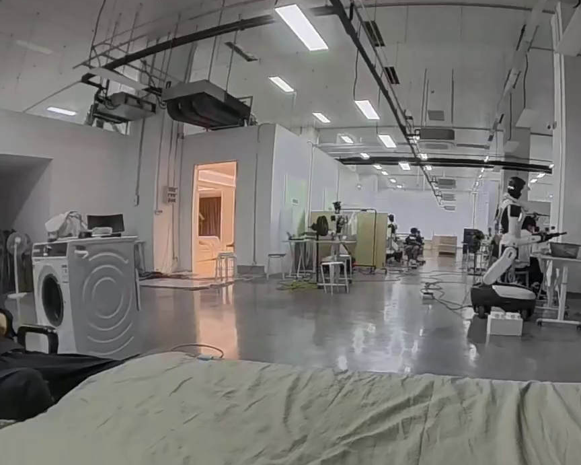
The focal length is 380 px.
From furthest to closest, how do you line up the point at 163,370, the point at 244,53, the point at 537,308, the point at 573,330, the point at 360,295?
the point at 244,53 → the point at 360,295 → the point at 537,308 → the point at 573,330 → the point at 163,370

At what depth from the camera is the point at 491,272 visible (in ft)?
11.939

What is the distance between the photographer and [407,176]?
7.362 metres

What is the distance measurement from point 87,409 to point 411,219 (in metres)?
7.087

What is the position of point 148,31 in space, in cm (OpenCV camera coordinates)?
(-274.0, -360.8, 627.5)

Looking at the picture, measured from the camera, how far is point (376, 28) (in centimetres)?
648.7

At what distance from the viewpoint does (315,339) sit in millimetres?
3341

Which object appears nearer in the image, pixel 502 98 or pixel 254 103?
pixel 502 98

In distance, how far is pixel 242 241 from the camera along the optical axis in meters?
7.488

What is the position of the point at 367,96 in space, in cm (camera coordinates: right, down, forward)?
(141.5, -282.0, 757.8)

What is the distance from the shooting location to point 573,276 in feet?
13.874

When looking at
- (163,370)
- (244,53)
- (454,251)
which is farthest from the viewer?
(244,53)

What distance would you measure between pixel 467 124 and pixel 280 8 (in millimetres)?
5079

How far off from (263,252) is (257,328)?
349.7 cm

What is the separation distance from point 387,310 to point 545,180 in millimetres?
4442

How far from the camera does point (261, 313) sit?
445.8cm

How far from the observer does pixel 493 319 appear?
297.1 cm

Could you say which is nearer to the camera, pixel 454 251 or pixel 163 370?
pixel 163 370

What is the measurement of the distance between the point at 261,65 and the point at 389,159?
3.238 m

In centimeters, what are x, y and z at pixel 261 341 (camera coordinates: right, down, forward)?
(-28.4, 94.6, 335.2)

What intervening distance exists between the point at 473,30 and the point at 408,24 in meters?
1.149

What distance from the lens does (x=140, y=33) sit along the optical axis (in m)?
6.343

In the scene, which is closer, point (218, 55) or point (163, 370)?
point (163, 370)
